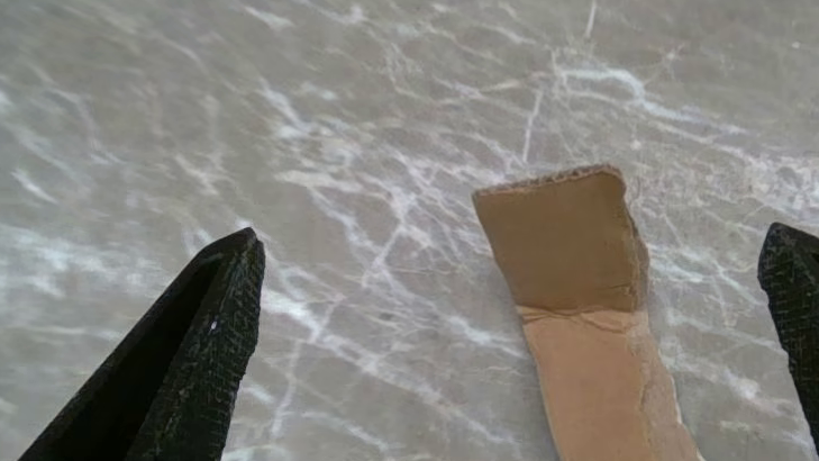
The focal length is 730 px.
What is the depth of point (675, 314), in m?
0.240
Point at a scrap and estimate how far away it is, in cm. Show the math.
Position in the image: (601, 368)
Endpoints: (539, 385), (657, 349)
Size in the image = √((657 − 539)² + (385 − 349)²) = 123 px
True size ≈ 4.0 cm
Distance = focal length × true size / size in the image = 730 × 4.0 / 123 = 23.7 cm
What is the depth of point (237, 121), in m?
0.302
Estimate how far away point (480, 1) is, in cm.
31.6
